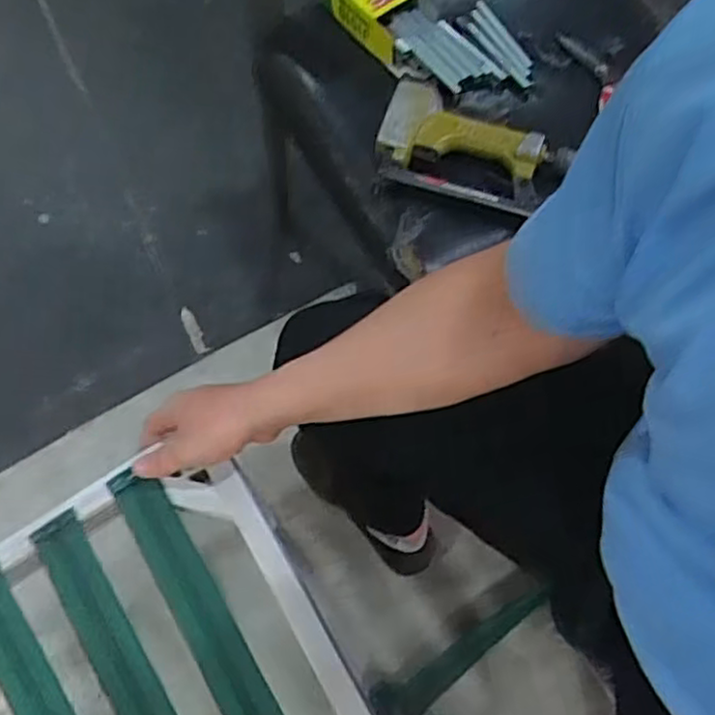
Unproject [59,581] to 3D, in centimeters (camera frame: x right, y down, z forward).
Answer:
(-27.1, 20.3, 65.4)

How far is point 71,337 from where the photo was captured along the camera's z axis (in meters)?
1.261

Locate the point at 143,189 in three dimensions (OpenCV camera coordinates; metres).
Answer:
(-0.386, -0.302, 1.299)

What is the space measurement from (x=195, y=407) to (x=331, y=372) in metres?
0.137

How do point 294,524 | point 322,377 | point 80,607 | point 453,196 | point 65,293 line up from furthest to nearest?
point 65,293 → point 294,524 → point 453,196 → point 80,607 → point 322,377

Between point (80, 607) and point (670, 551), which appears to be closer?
point (670, 551)

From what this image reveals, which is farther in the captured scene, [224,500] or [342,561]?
[342,561]

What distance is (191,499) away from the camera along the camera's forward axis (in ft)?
2.216

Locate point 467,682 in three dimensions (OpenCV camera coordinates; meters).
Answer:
(0.150, 0.444, 0.983)

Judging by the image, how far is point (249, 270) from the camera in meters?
1.249

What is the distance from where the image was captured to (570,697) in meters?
0.970

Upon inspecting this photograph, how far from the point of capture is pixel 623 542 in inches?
18.70

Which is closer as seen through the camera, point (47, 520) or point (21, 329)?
point (47, 520)

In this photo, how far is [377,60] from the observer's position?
2.701 ft

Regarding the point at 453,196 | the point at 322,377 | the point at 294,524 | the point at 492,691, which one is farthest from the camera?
the point at 294,524

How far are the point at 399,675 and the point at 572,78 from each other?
2.562 feet

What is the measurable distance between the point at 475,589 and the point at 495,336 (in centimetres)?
61.4

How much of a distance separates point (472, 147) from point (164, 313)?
0.675m

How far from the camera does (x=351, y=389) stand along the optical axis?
1.873 ft

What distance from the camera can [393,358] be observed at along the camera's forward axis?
0.553 metres

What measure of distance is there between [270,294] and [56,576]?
66.8cm

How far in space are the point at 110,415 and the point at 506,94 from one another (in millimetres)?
778

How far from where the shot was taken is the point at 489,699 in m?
0.975
